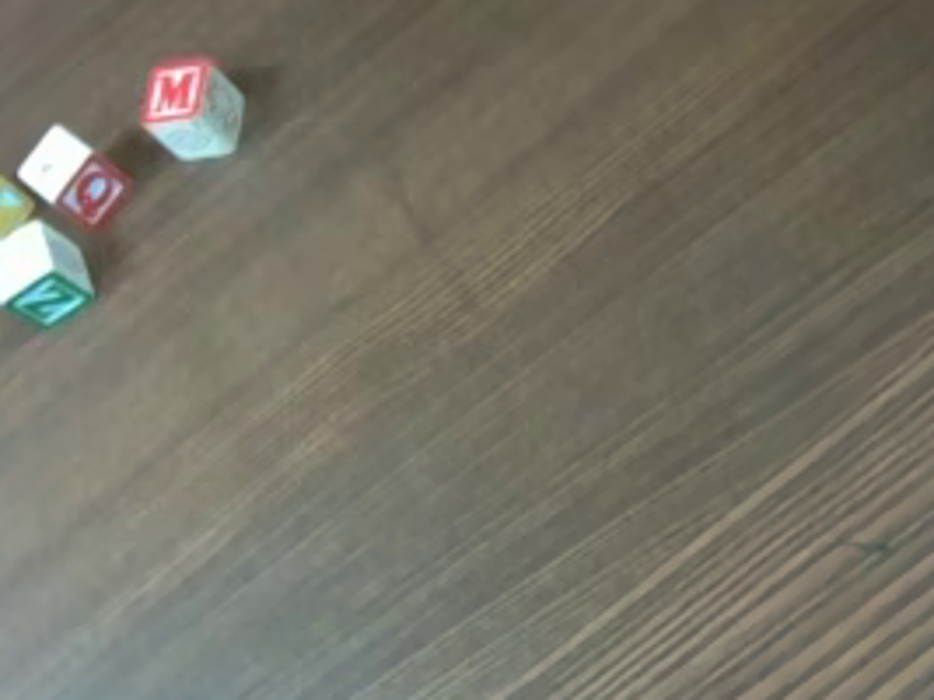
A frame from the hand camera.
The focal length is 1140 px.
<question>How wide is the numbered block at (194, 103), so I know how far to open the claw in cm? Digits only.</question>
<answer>4.1</answer>
